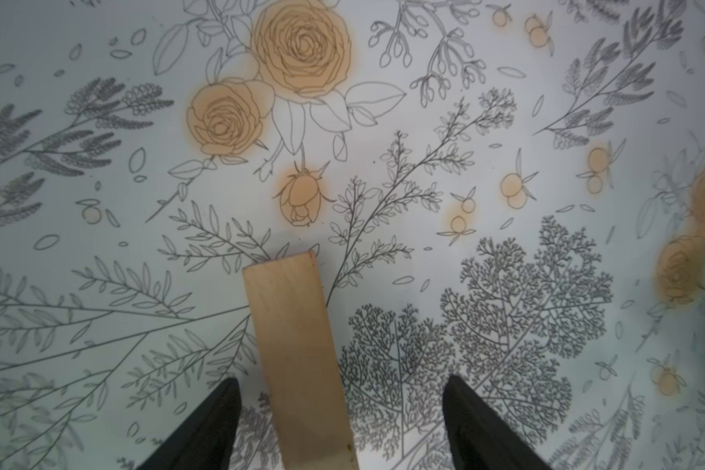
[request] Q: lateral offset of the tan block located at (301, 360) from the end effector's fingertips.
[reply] left 12 mm
